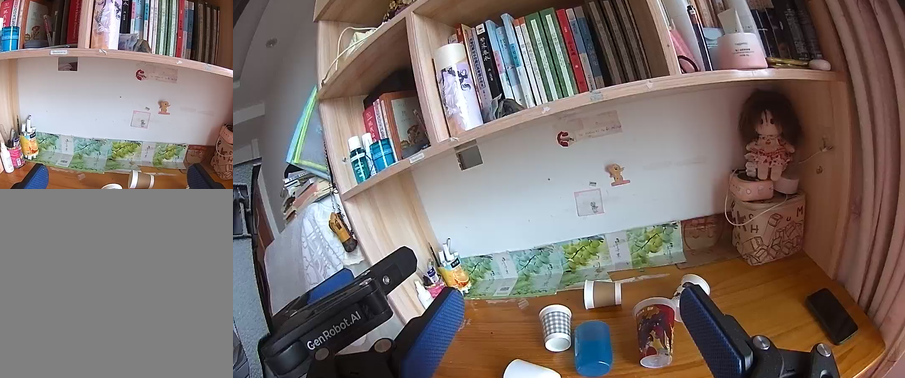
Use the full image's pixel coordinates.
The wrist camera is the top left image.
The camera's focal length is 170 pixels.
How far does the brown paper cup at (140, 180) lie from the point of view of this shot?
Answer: About 51.0 centimeters.
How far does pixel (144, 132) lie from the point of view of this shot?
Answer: About 68.2 centimeters.
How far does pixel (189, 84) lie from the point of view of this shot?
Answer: About 63.2 centimeters.
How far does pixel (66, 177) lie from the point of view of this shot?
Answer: About 55.7 centimeters.
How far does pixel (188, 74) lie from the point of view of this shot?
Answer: About 62.4 centimeters.
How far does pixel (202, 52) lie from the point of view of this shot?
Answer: About 45.3 centimeters.
